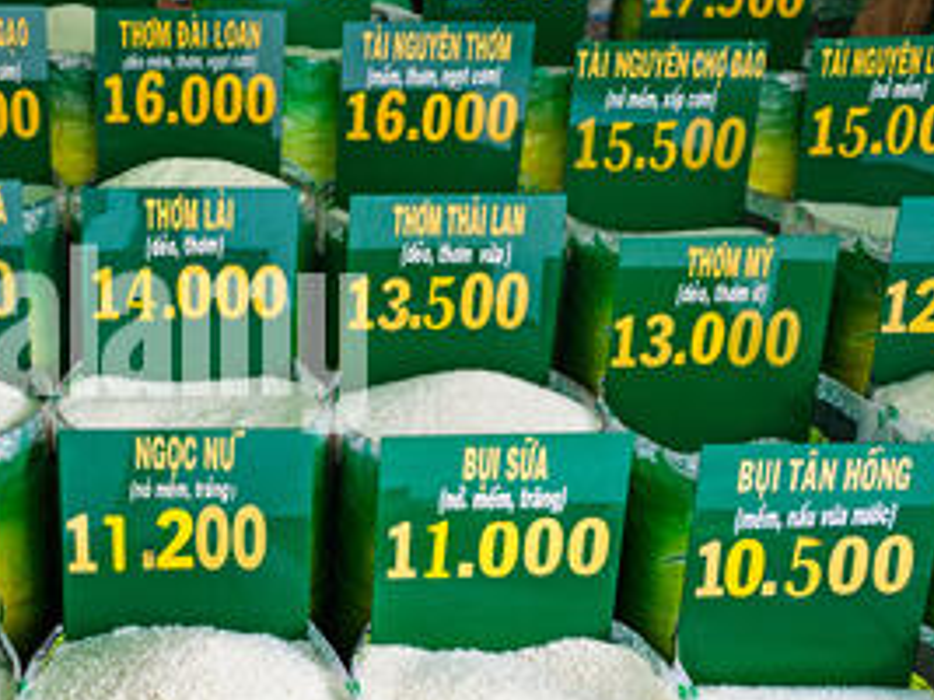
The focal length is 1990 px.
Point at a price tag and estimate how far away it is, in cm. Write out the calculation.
Location: (498, 540)
Edges: (376, 575), (624, 502)
Apparent size = sqrt((624 - 376)**2 + (575 - 502)**2) = 259 px
Actual size ~ 32.1 cm
Depth = focal length * actual size / apparent size = 1990 * 32.1 / 259 = 246.6 cm
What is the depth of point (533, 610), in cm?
250.0
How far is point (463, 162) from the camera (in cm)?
324.7
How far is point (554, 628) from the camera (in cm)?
251.7
